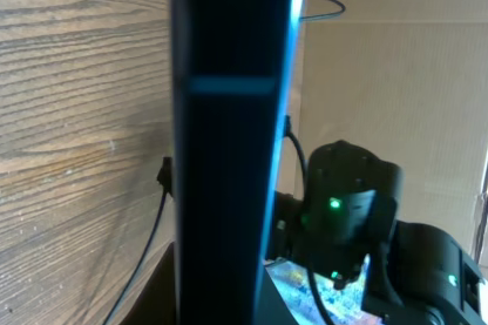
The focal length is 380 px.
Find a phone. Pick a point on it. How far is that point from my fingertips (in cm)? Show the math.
Where the fingertips would meet: pixel (196, 262), depth ≈ 9.5 cm
Phone: pixel (235, 90), depth ≈ 4.6 cm
Forward = object depth − fingertip depth = 4.6 − 9.5 = -4.9 cm
Right of the fingertips ≈ 0.5 cm
Down from the fingertips ≈ -3.8 cm
Straight-line distance = √(forward² + right² + down²) = √((-4.9)² + 0.5² + (-3.8)²) = 6.2 cm
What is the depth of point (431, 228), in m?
0.329
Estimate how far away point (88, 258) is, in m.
0.369
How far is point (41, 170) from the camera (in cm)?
31.0
